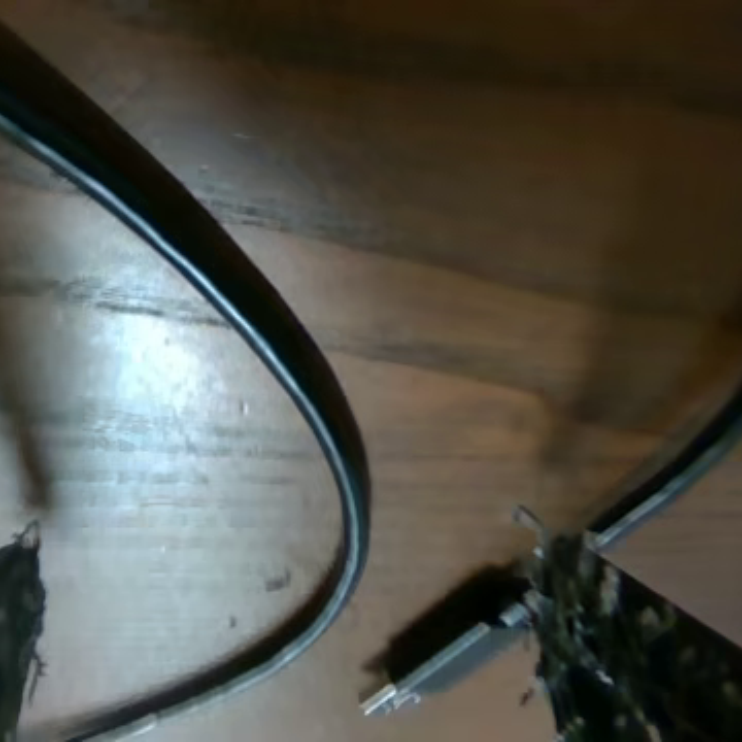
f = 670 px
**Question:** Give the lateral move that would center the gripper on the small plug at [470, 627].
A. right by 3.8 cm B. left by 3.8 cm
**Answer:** A. right by 3.8 cm

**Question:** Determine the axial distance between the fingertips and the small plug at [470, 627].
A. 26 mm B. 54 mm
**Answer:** A. 26 mm

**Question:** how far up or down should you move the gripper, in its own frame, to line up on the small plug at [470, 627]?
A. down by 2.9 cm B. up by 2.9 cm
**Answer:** A. down by 2.9 cm

